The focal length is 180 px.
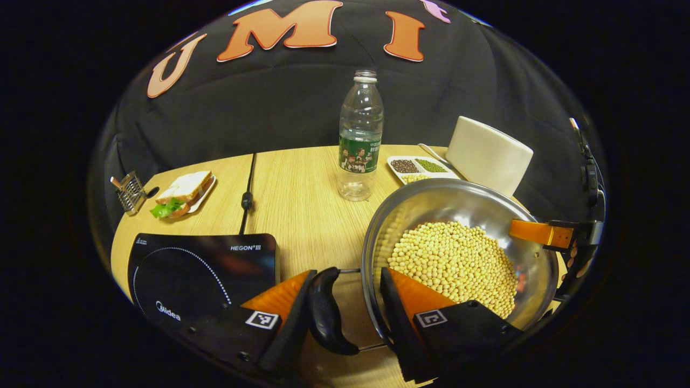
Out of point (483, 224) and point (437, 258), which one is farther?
point (483, 224)

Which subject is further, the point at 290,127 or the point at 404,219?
the point at 290,127

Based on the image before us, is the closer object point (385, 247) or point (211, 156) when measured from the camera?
point (385, 247)

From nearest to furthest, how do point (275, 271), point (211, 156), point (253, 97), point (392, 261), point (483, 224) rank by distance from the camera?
point (275, 271) → point (392, 261) → point (483, 224) → point (253, 97) → point (211, 156)

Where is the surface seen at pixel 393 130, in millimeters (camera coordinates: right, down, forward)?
(151, -230, 476)

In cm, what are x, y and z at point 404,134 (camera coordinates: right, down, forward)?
(19.1, -22.2, 49.2)

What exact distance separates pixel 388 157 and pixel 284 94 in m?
0.326

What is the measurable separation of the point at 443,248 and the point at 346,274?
130 millimetres

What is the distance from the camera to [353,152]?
23.1 centimetres

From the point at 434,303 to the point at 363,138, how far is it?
216 millimetres

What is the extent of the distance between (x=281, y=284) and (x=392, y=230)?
131 mm

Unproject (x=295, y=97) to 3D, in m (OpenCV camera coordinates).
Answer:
(-0.127, -0.291, 0.368)

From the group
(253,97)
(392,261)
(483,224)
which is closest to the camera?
(392,261)

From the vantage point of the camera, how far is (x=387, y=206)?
16.0 centimetres

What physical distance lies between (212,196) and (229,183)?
2.11 inches

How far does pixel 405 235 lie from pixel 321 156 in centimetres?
30.9

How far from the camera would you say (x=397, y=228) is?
0.639ft

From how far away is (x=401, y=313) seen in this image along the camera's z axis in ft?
0.237

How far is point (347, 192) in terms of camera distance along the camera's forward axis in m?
0.279

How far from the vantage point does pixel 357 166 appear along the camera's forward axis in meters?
0.244

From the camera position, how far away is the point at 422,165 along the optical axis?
0.373 meters

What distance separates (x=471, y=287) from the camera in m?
0.134

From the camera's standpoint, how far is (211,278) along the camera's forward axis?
107mm
